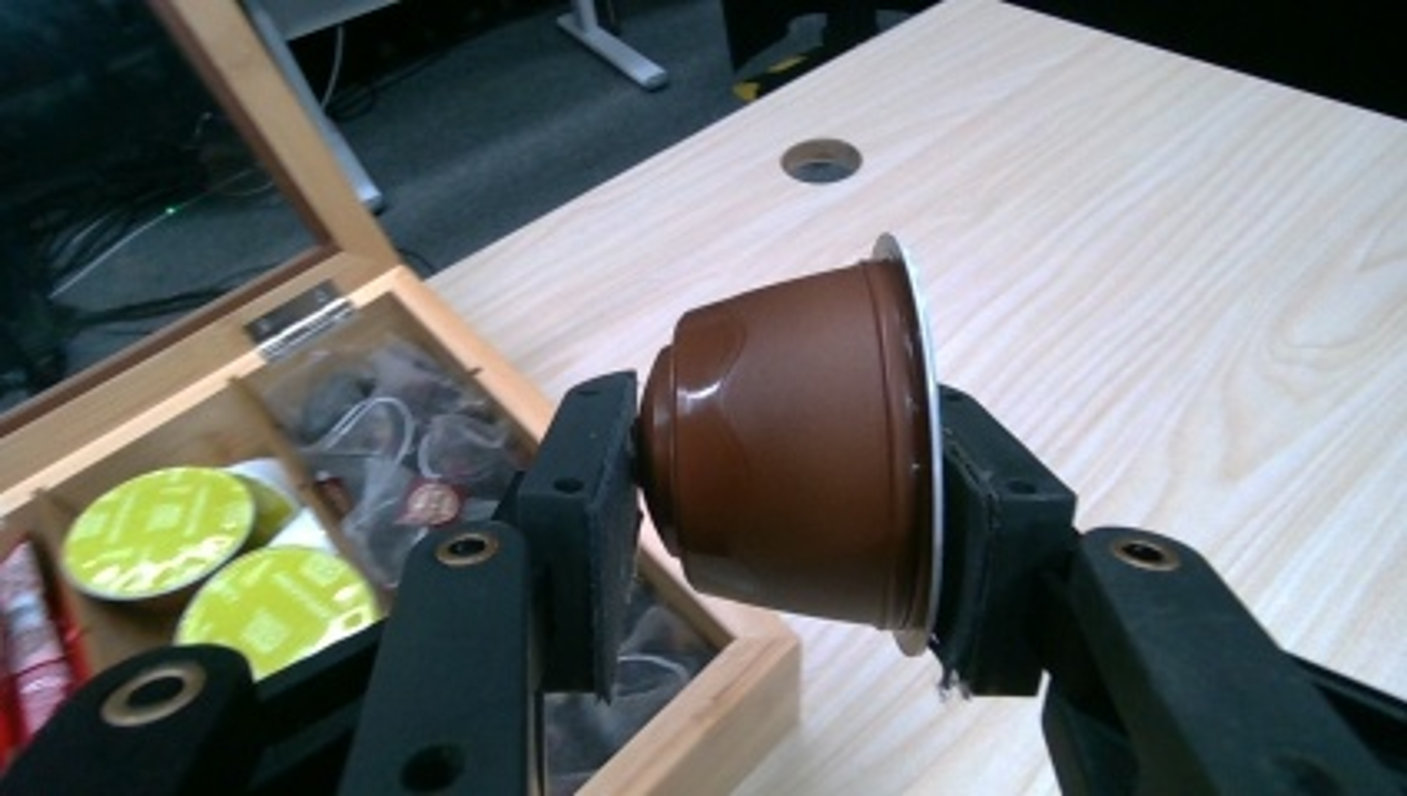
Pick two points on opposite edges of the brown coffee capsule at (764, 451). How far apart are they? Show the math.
Real size: about 3.6 cm
Endpoints: (641, 458), (939, 442)
Size in pixels = sqrt((939 - 641)^2 + (458 - 442)^2) = 298 px
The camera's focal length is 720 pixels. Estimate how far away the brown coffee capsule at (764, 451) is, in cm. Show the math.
Depth = focal length * real size / size in pixels = 720 * 3.6 / 298 = 8.7 cm
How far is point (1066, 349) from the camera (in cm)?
33.6
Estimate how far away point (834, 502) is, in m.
0.083
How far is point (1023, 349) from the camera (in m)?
0.339
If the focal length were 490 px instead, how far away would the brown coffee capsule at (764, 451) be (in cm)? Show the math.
Depth = focal length * real size / size in pixels = 490 * 3.6 / 298 = 5.9 cm
